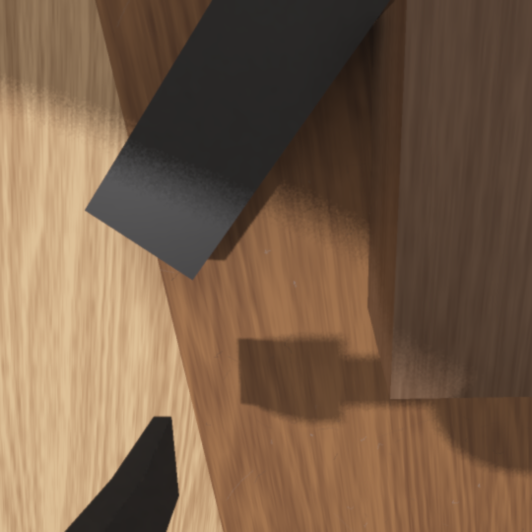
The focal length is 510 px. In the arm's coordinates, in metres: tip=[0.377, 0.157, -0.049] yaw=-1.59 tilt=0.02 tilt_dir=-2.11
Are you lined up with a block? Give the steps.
Block: at (225, 120)
Going straight down, the gripper lands at: (346, 368)
Error right in the picture ≈ -0.033 m
Error up in the picture ≈ 0.079 m
Picture right, in the arm's axes = (cos(yaw), sin(yaw)) = (cos(-1.59), sin(-1.59)) = (-0.019, -1.000)
Picture up, in the arm's axes = (-sin(yaw), cos(yaw)) = (1.000, -0.019)
Move = error right * picture right + error up * picture up = -0.033 * (-0.019, -1.000) + 0.079 * (1.000, -0.019) = (0.080, 0.031) m
Target = tip + move = (0.377, 0.157) + (0.080, 0.031) = (0.457, 0.188) m
Length of the move = sqrt(0.080^2 + 0.031^2) = 0.086 m
Lined up (within 0.02 m)? 0.086 >= 0.02, so no
